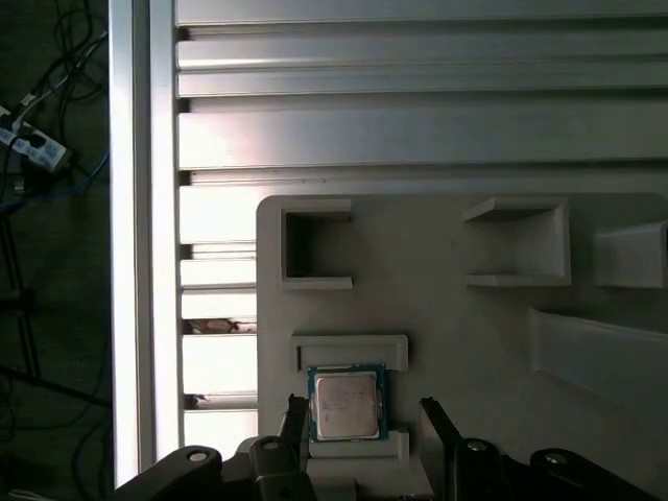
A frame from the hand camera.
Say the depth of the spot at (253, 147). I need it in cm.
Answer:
22.2 centimetres.
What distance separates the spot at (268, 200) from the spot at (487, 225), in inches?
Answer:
4.5 inches.
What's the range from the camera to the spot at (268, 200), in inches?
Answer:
8.4 inches.
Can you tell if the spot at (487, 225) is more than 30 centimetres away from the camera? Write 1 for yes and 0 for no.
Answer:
0
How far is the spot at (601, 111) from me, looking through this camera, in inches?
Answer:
8.8 inches.
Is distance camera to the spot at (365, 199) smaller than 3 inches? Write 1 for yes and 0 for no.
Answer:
0
